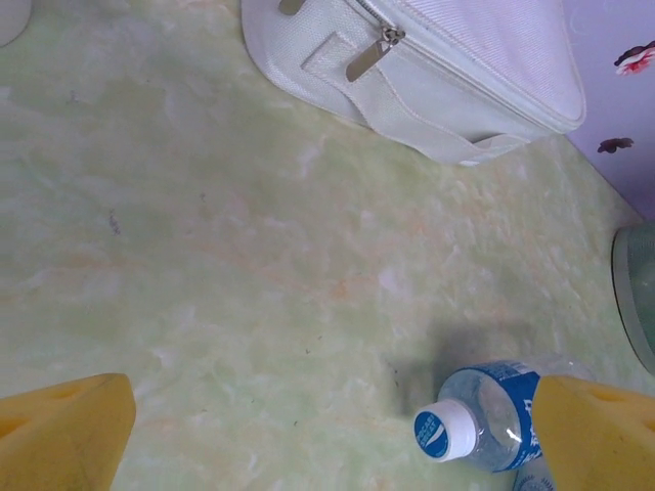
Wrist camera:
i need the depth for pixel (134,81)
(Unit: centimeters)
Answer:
20.3
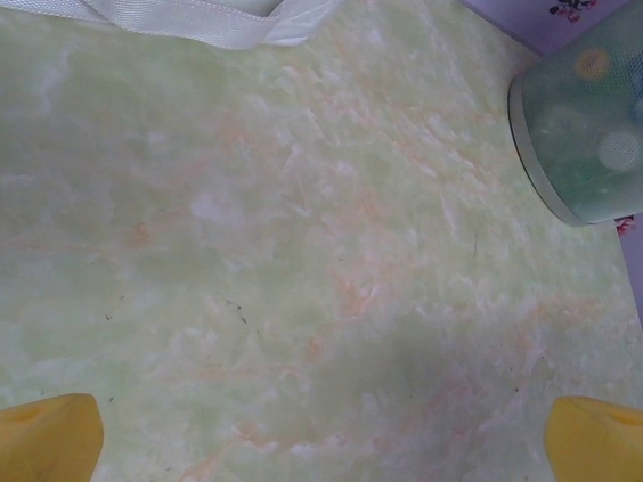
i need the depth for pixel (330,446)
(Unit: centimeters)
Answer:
26.6
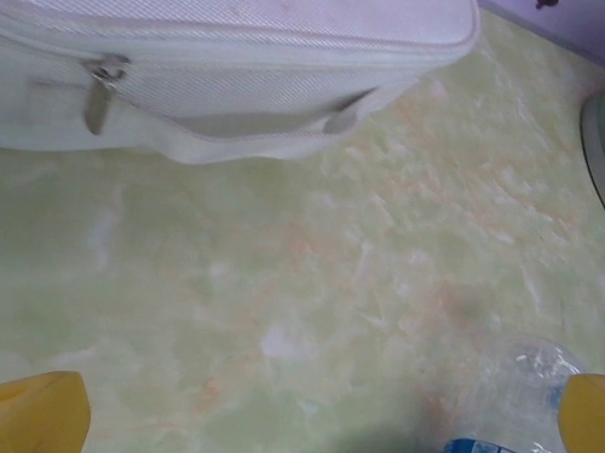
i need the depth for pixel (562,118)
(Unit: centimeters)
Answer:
47.7
